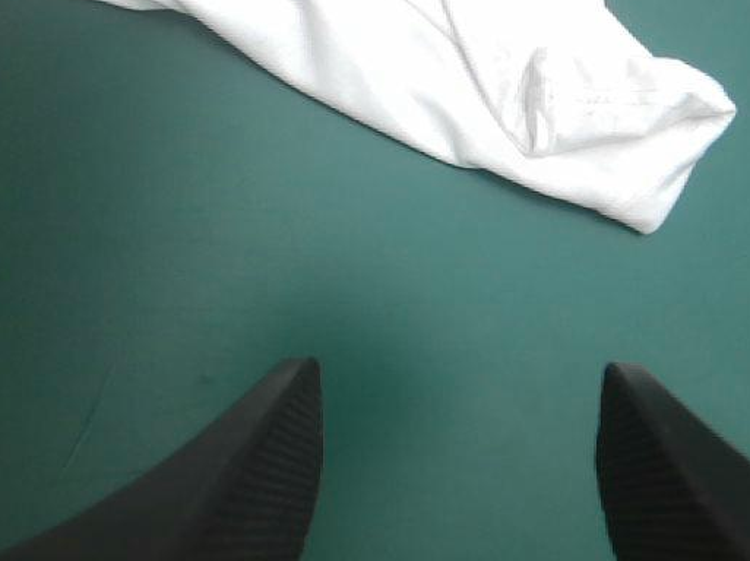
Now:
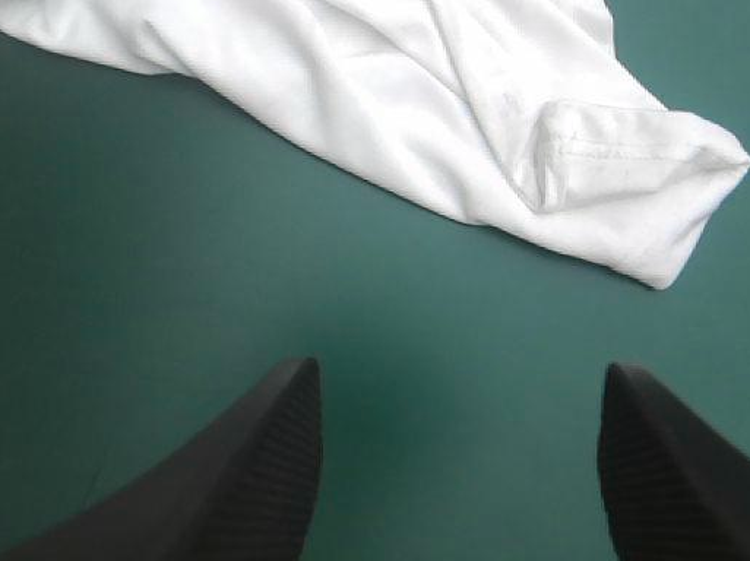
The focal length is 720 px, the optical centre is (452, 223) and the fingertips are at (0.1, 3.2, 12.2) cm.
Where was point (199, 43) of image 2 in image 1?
out of view
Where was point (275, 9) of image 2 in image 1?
out of view
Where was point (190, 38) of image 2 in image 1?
out of view
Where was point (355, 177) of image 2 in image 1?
[347, 118]
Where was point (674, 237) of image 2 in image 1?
[661, 182]
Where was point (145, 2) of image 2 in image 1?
out of view
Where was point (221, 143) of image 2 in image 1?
[212, 81]
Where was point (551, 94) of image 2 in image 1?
[542, 39]
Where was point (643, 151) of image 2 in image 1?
[631, 96]
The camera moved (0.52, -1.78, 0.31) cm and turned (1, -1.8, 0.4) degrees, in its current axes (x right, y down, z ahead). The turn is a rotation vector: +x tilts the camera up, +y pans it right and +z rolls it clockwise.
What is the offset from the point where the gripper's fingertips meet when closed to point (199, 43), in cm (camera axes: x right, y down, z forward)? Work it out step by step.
Match in image 1: out of view, so can't triangulate
Depth: about 26.7 cm
Right of the camera = (x - centre x) * depth / focal length = (199 - 452) * 26.7 / 720 = -9.4 cm
Down from the camera = (y - centre y) * depth / focal length = (43 - 223) * 26.7 / 720 = -6.7 cm
Offset = (right, down, depth) - fingertips = (-9.4, -6.7, 26.7) - (0.1, 3.2, 12.2) = (-9.5, -9.9, 14.5) cm
If I closed now, would that point be between the fingertips? no
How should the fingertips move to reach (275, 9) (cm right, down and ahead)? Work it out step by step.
Match in image 1: out of view, so can't triangulate
Depth: about 27.4 cm
Right of the camera = (x - centre x) * depth / focal length = (275 - 452) * 27.4 / 720 = -6.7 cm
Down from the camera = (y - centre y) * depth / focal length = (9 - 223) * 27.4 / 720 = -8.1 cm
Offset = (right, down, depth) - fingertips = (-6.7, -8.1, 27.4) - (0.1, 3.2, 12.2) = (-6.8, -11.3, 15.2) cm
If I closed now, would that point be between the fingertips? no
